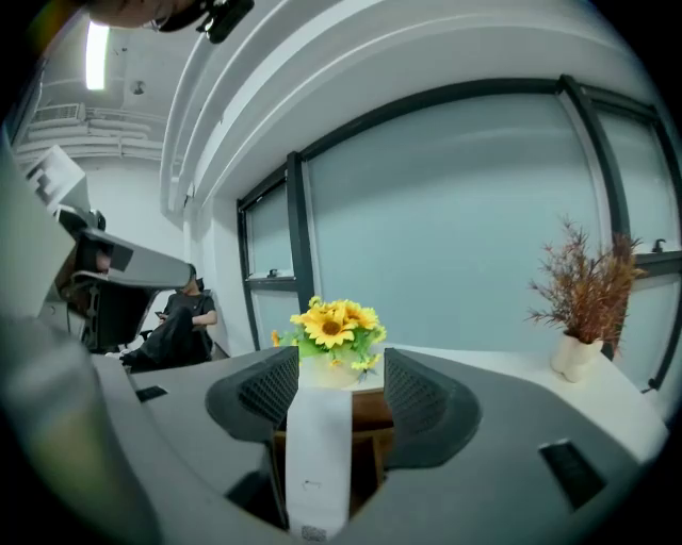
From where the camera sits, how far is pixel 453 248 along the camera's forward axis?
1.938ft

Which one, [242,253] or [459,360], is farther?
[242,253]

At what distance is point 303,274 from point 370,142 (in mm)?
847

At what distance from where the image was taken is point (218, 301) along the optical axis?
4.426 ft

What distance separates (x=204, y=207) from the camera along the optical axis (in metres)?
1.505

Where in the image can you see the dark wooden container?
(370, 412)

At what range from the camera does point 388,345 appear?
425mm

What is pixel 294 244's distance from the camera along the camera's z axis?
0.983 m

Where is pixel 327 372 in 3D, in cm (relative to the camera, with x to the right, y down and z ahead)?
(-2.2, 18.0, 25.8)

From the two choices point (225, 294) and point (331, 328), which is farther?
point (225, 294)

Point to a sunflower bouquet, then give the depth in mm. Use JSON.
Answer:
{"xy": [338, 325], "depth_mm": 289}

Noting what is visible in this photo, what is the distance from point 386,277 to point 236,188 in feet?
4.874

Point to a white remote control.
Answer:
(321, 448)

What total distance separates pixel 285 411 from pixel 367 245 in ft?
2.566

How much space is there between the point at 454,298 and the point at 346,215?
67.5 centimetres

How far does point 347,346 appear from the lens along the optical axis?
0.860 ft

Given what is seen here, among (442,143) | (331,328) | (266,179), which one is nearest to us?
(331,328)

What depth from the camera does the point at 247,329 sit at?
1539 millimetres

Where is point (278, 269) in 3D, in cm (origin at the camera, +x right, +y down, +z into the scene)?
(-49.8, -0.9, 125.5)

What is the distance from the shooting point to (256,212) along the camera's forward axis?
4.528 ft
